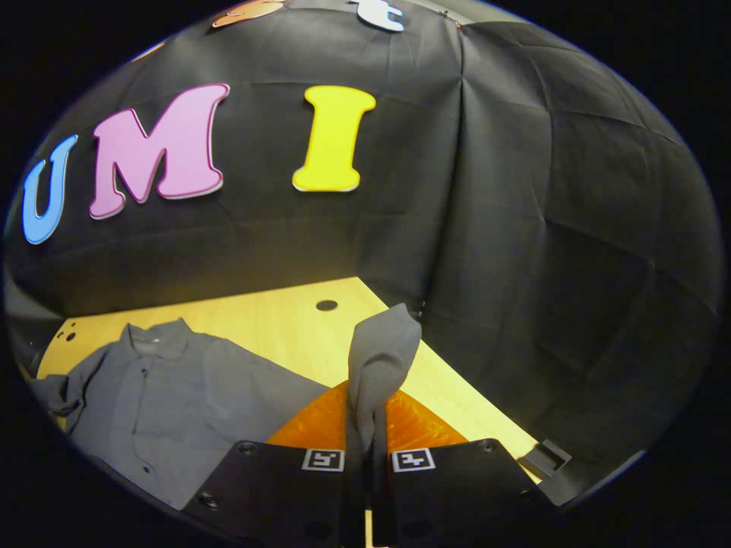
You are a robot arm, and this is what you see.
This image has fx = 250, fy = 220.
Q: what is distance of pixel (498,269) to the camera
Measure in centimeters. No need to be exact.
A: About 55 cm
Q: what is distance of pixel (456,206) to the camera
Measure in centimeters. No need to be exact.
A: About 61 cm
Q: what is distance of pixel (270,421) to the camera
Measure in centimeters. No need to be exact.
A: About 26 cm
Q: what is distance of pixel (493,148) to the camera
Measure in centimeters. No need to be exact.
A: About 49 cm
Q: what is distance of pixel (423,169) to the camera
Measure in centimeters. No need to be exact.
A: About 59 cm
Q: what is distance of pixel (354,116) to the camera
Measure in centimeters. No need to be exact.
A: About 44 cm
